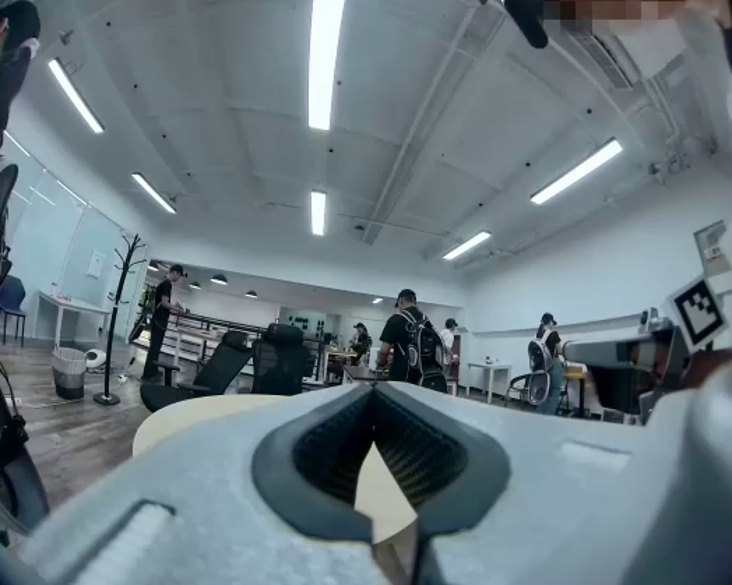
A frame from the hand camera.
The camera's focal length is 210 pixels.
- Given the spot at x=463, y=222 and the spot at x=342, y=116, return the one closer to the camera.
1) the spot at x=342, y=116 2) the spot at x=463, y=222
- 1
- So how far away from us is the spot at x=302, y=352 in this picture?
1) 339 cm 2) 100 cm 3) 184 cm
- 3
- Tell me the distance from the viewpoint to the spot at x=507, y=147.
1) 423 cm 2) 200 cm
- 2
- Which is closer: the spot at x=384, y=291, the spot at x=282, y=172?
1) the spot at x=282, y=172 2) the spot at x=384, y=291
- 1
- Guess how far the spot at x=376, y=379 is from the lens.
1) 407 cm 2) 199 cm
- 2
